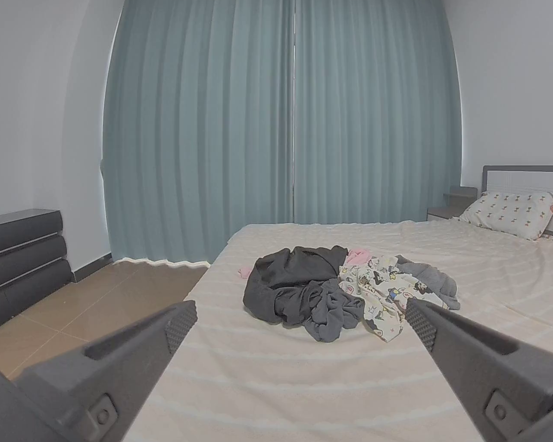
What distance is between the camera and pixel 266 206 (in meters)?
1.750

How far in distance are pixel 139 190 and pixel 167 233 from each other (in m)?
0.436

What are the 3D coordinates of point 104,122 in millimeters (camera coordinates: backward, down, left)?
(-1570, -802, 1533)

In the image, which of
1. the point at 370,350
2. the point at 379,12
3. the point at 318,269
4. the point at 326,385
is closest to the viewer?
the point at 326,385

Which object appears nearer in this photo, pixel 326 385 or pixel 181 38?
pixel 326 385

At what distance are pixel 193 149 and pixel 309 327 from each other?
1.586 meters

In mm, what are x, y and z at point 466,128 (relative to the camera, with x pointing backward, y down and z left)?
(-1539, -832, -1784)

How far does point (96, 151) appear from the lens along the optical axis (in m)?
1.559

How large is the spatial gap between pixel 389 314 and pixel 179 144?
1.756 m

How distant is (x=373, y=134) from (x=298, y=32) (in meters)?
1.081

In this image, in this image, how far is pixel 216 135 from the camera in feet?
5.345

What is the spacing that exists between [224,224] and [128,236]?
0.913 metres

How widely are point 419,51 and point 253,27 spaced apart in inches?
60.53

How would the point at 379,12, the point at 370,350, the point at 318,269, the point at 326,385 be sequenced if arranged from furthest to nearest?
the point at 379,12, the point at 318,269, the point at 370,350, the point at 326,385

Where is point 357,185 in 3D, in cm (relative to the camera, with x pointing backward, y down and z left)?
(-172.2, -28.3, -65.8)

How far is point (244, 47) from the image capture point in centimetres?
146.7

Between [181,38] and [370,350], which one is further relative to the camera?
[181,38]

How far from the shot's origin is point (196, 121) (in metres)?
1.604

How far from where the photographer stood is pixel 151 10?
1.354 meters

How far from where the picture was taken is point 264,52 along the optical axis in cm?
147.9

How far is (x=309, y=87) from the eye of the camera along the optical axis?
1547 mm

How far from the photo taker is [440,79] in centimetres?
150.1

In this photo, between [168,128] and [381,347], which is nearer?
[381,347]
